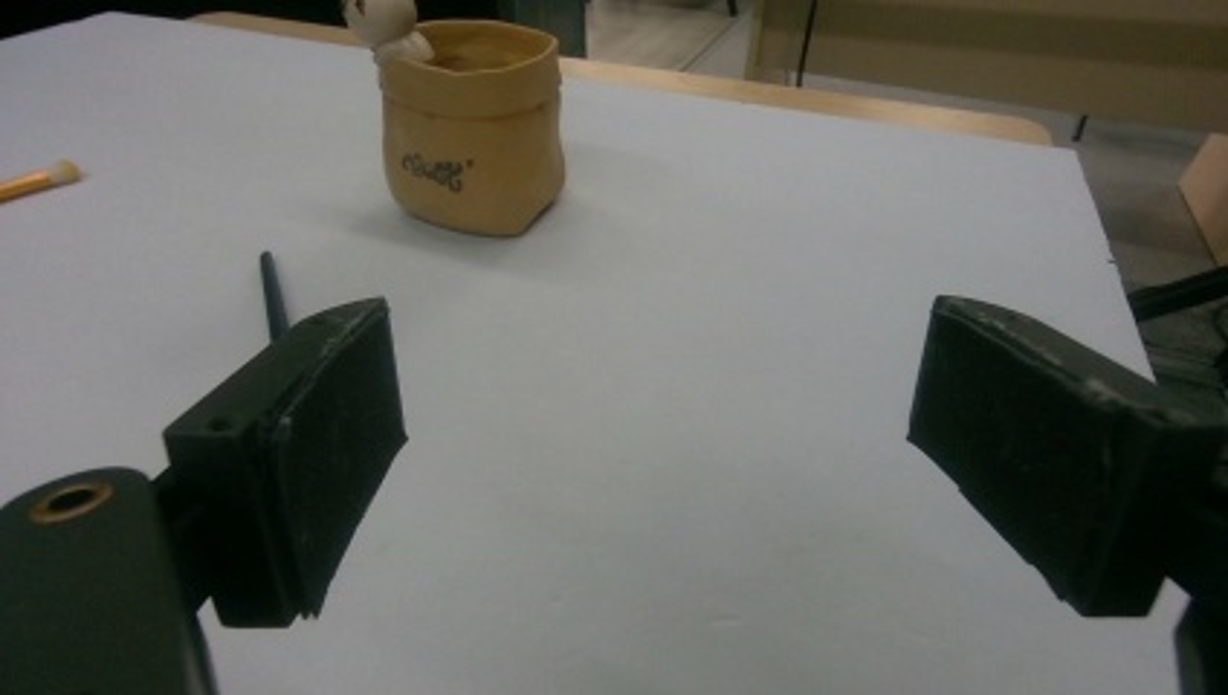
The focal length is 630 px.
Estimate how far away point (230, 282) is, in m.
0.271
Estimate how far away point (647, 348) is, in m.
0.237
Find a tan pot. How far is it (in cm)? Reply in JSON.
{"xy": [470, 102], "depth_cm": 25.2}
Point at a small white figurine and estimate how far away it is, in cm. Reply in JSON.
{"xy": [395, 41], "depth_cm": 25.3}
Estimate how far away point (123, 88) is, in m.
0.445
